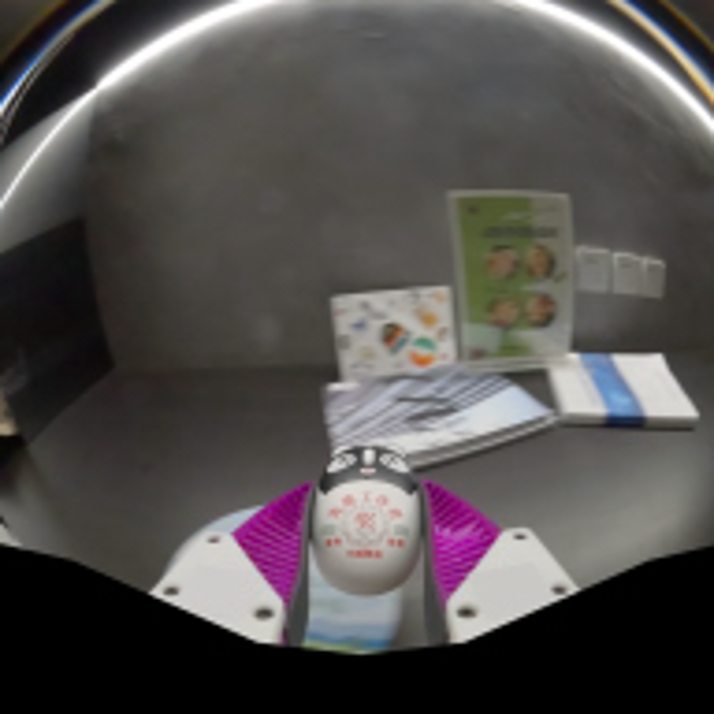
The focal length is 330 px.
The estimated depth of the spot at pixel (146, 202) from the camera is 57 cm.
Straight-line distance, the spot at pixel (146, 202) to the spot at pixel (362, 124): 51 cm.
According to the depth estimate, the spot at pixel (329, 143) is 50 cm from the camera.
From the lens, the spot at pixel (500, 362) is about 54 cm away.
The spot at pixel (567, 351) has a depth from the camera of 51 cm.
